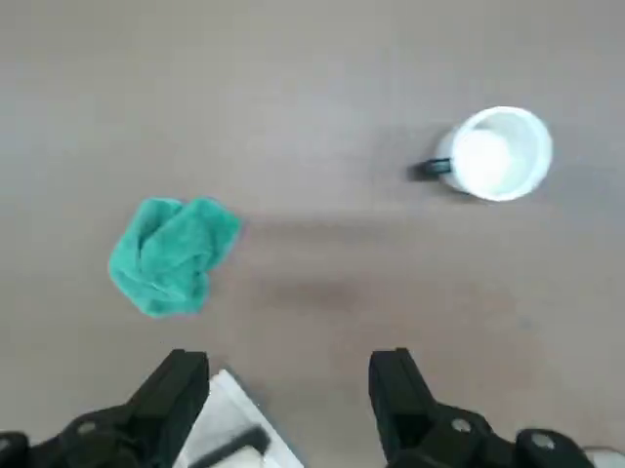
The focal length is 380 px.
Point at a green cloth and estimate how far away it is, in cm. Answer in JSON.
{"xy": [174, 241], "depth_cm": 44.9}
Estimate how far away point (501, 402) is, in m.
0.53
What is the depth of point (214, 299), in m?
0.51
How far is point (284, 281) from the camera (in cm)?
50.4
